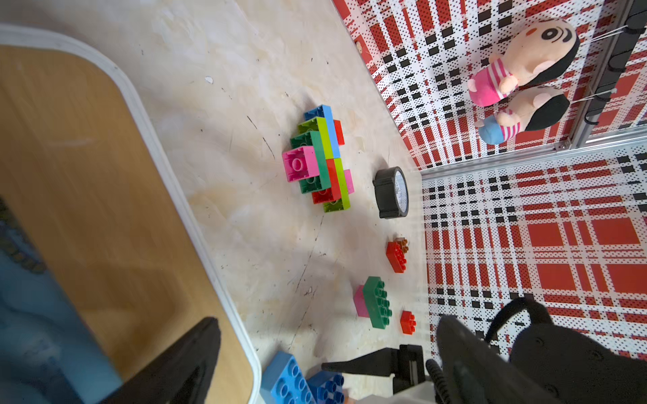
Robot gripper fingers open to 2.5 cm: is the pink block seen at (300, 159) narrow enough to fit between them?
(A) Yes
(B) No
B
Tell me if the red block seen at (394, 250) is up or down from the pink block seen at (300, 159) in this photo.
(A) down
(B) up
A
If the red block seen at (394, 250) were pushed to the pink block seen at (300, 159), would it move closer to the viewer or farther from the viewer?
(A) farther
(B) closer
B
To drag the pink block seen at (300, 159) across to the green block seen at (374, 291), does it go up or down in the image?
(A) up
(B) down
B
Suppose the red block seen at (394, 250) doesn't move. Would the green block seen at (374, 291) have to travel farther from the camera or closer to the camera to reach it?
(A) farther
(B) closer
A
